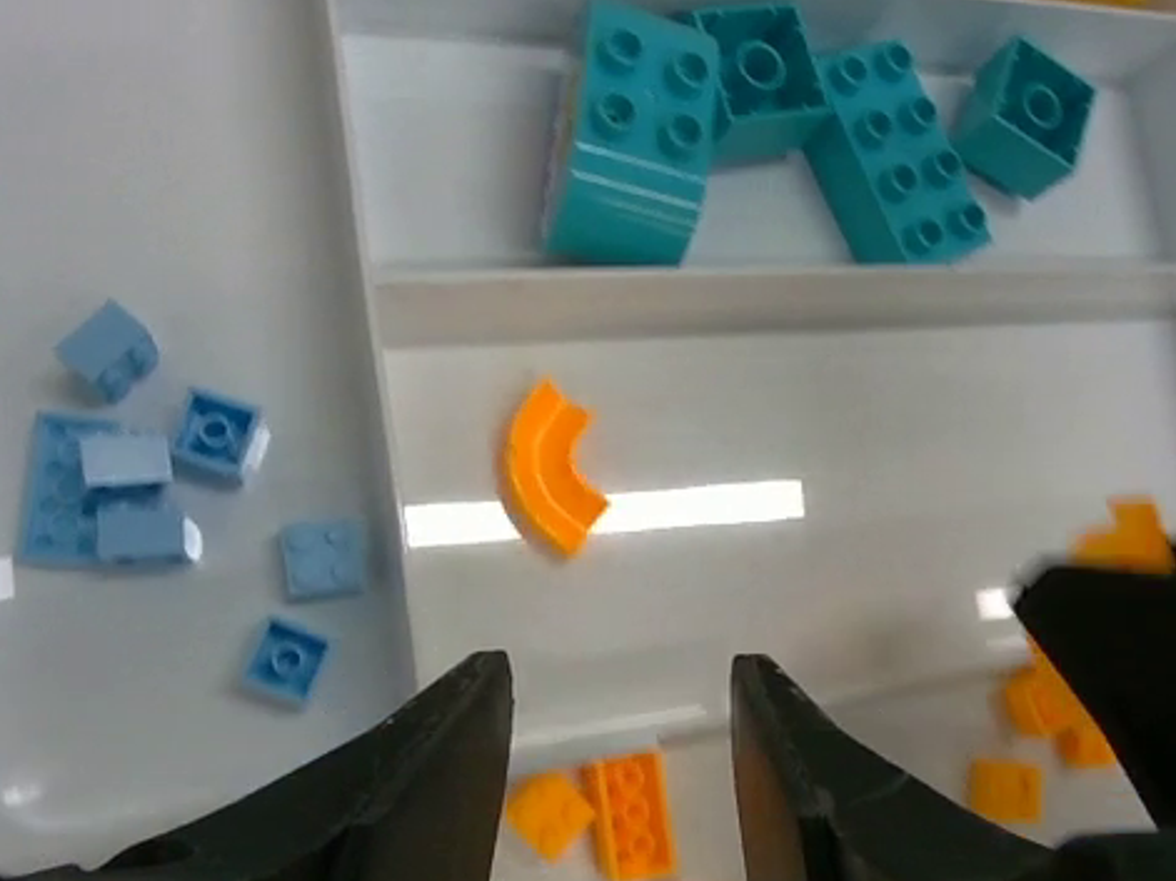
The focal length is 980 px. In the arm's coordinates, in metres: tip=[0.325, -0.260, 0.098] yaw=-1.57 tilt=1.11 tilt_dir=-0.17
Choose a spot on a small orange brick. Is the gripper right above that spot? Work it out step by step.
Small orange brick: at (548, 809)
Going straight down, the gripper lands at: (529, 703)
Error right in the picture: about 0.004 m
Error up in the picture: about -0.025 m
Picture right, in the arm's axes = (cos(yaw), sin(yaw)) = (cos(-1.57), sin(-1.57)) = (0.001, -1.000)
Picture up, in the arm's axes = (-sin(yaw), cos(yaw)) = (1.000, 0.001)
Move = error right * picture right + error up * picture up = 0.004 * (0.001, -1.000) + (-0.025) * (1.000, 0.001) = (-0.025, -0.004) m
Target = tip + move = (0.325, -0.260) + (-0.025, -0.004) = (0.300, -0.264) m
Length of the move = sqrt((-0.025)^2 + (-0.004)^2) = 0.025 m
Lined up (within 0.02 m)? 0.025 >= 0.02, so no
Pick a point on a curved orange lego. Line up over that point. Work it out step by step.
Curved orange lego: at (553, 497)
Going straight down, the gripper lands at: (529, 703)
Error right in the picture: about 0.002 m
Error up in the picture: about 0.047 m
Picture right, in the arm's axes = (cos(yaw), sin(yaw)) = (cos(-1.57), sin(-1.57)) = (0.001, -1.000)
Picture up, in the arm's axes = (-sin(yaw), cos(yaw)) = (1.000, 0.001)
Move = error right * picture right + error up * picture up = 0.002 * (0.001, -1.000) + 0.047 * (1.000, 0.001) = (0.047, -0.002) m
Target = tip + move = (0.325, -0.260) + (0.047, -0.002) = (0.372, -0.262) m
Length of the move = sqrt(0.047^2 + (-0.002)^2) = 0.047 m
Lined up before the move (within 0.02 m)? 0.047 >= 0.02, so no
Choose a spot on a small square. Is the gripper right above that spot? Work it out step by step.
Small square: at (285, 660)
Going straight down, the gripper lands at: (529, 703)
Error right in the picture: about -0.055 m
Error up in the picture: about 0.008 m
Picture right, in the arm's axes = (cos(yaw), sin(yaw)) = (cos(-1.57), sin(-1.57)) = (0.001, -1.000)
Picture up, in the arm's axes = (-sin(yaw), cos(yaw)) = (1.000, 0.001)
Move = error right * picture right + error up * picture up = -0.055 * (0.001, -1.000) + 0.008 * (1.000, 0.001) = (0.008, 0.055) m
Target = tip + move = (0.325, -0.260) + (0.008, 0.055) = (0.333, -0.205) m
Length of the move = sqrt(0.008^2 + 0.055^2) = 0.056 m
Lined up (within 0.02 m)? 0.056 >= 0.02, so no
